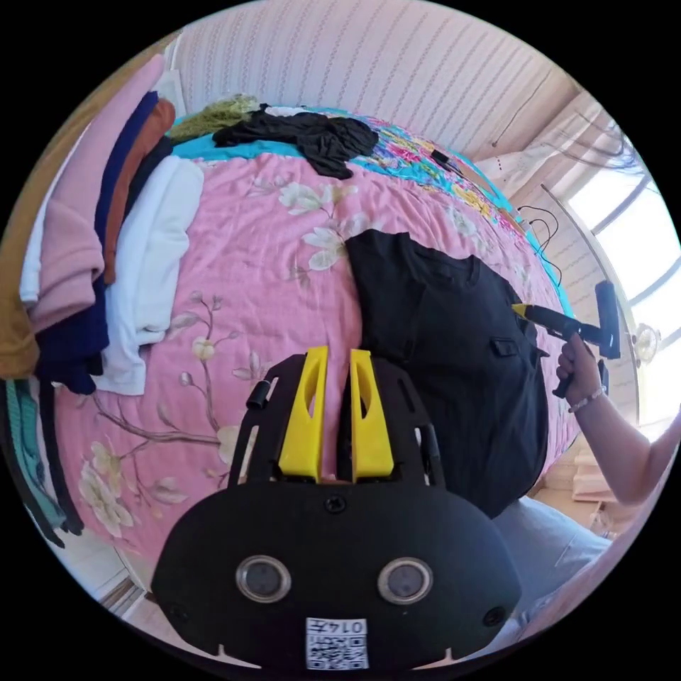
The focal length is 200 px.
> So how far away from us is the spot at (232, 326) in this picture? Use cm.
22.2 cm
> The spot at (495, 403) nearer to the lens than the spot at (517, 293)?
yes
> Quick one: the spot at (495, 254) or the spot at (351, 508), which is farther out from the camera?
the spot at (495, 254)
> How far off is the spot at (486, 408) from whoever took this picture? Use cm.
27.4 cm
